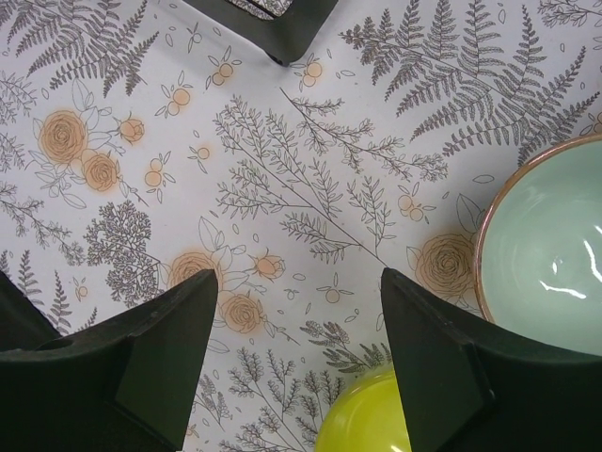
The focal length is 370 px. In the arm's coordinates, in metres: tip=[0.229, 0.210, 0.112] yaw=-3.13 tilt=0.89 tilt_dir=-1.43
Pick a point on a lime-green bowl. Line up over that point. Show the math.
Lime-green bowl: pixel (364, 421)
Where the gripper would land: (323, 259)
Offset right in the image ≈ 0.026 m
Offset up in the image ≈ -0.091 m
Image right, in the arm's axes = (cos(yaw), sin(yaw)) = (cos(-3.13), sin(-3.13)) = (-1.000, -0.012)
Image up, in the arm's axes = (-sin(yaw), cos(yaw)) = (0.012, -1.000)
Move = offset right * image right + offset up * image up = 0.026 * (-1.000, -0.012) + (-0.091) * (0.012, -1.000) = (-0.027, 0.091) m
New position = tip + move = (0.229, 0.210) + (-0.027, 0.091) = (0.202, 0.301) m
Length of the move = sqrt((-0.027)^2 + 0.091^2) = 0.095 m
Lined up before the move (within 0.02 m)? 0.095 >= 0.02, so no
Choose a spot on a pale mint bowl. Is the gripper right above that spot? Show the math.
Pale mint bowl: pixel (538, 256)
Where the gripper would land: (323, 259)
Offset right in the image ≈ 0.124 m
Offset up in the image ≈ 0.005 m
Image right, in the arm's axes = (cos(yaw), sin(yaw)) = (cos(-3.13), sin(-3.13)) = (-1.000, -0.012)
Image up, in the arm's axes = (-sin(yaw), cos(yaw)) = (0.012, -1.000)
Move = offset right * image right + offset up * image up = 0.124 * (-1.000, -0.012) + 0.005 * (0.012, -1.000) = (-0.124, -0.006) m
New position = tip + move = (0.229, 0.210) + (-0.124, -0.006) = (0.105, 0.204) m
Length of the move = sqrt((-0.124)^2 + (-0.006)^2) = 0.124 m
Lined up (within 0.02 m)? 0.124 >= 0.02, so no
